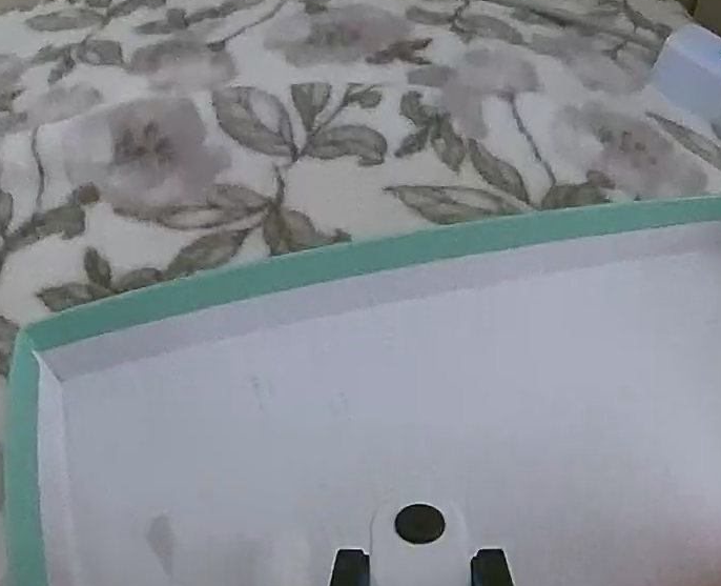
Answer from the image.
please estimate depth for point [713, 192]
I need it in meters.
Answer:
0.269 meters
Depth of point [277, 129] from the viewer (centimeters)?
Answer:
27.2 centimeters
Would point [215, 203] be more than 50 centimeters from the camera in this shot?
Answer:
nope
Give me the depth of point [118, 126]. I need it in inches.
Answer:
10.4 inches
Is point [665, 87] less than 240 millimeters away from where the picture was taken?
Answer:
nope
